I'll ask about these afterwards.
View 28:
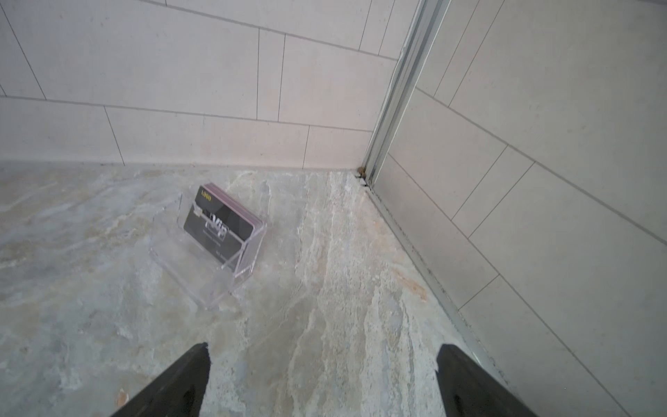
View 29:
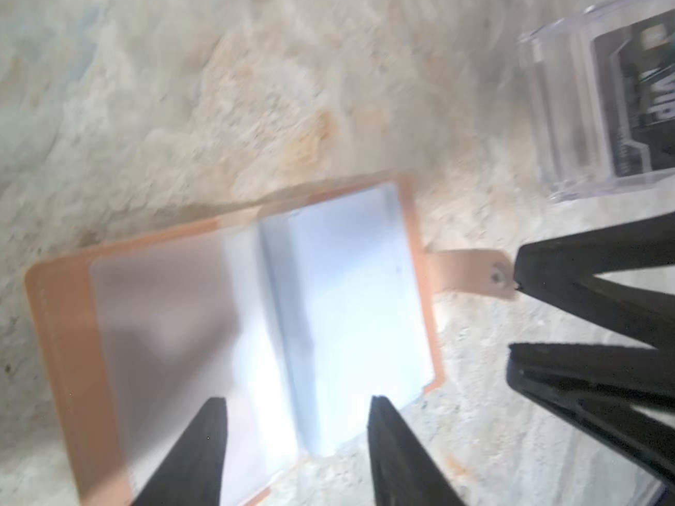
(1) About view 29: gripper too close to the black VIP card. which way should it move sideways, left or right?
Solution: left
